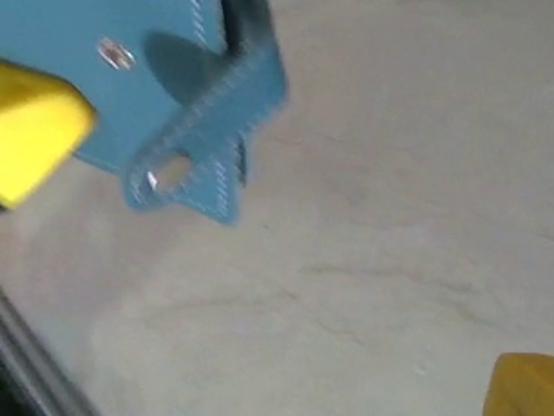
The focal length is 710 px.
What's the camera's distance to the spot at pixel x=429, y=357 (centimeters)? Roughly 39.2 cm
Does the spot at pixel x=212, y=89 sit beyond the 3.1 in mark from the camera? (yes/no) Yes
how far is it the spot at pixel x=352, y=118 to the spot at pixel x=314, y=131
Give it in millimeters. Roughly 28 mm
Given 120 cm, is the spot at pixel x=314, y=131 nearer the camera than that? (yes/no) Yes
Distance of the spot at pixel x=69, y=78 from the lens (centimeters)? Roughly 16.3 cm
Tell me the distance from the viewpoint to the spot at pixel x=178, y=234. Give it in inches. Roughly 20.3 in
